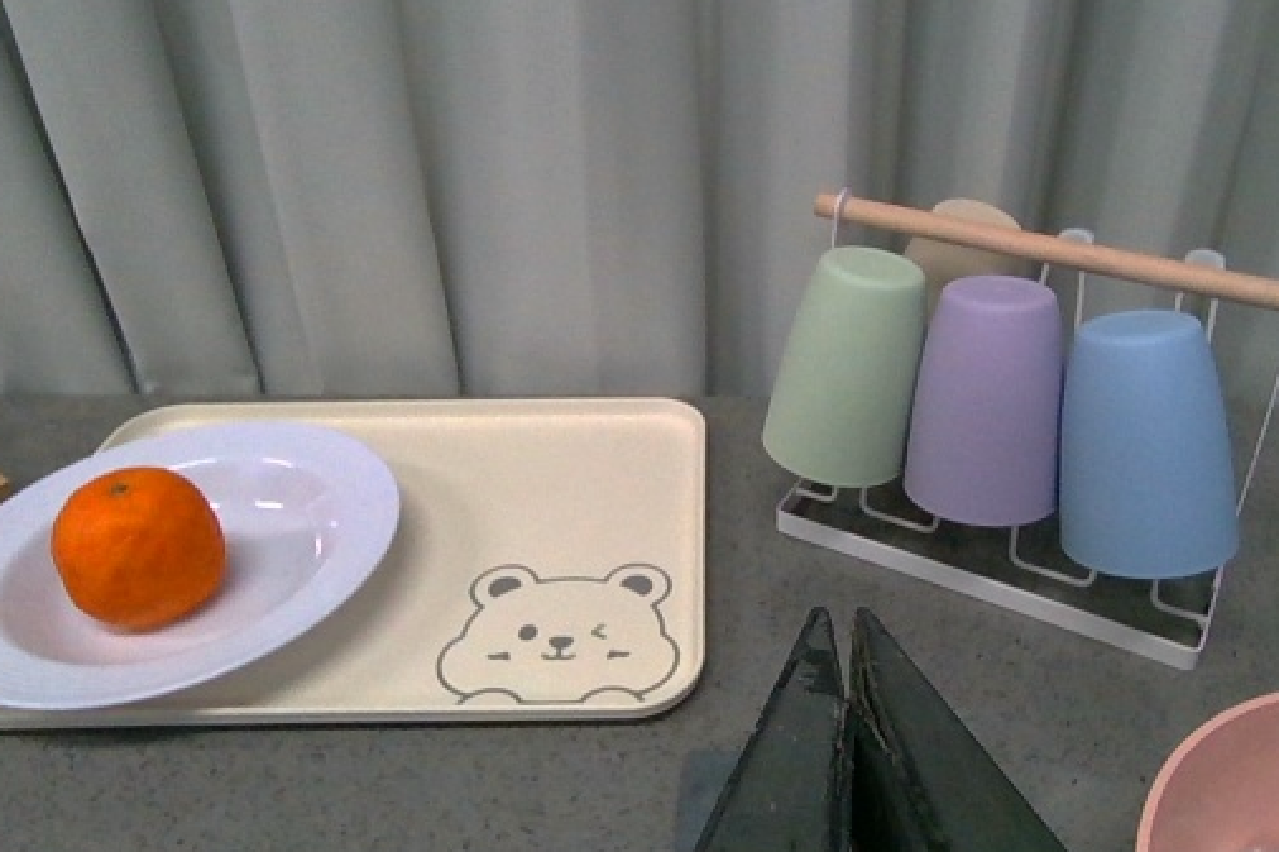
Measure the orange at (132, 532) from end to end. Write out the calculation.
True size ≈ 7.9 cm
Edges: (107, 473), (169, 619)
Size in pixels = √((169 − 107)² + (619 − 473)²) = 159 px
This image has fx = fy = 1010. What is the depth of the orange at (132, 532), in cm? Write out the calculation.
Depth = focal length × true size ÷ size in pixels = 1010 × 7.9 ÷ 159 = 50.2 cm
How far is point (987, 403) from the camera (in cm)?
46.8
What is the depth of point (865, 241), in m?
0.541
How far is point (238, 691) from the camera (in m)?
0.470
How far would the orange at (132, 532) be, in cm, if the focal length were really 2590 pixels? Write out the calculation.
Depth = focal length × true size ÷ size in pixels = 2590 × 7.9 ÷ 159 = 128.7 cm
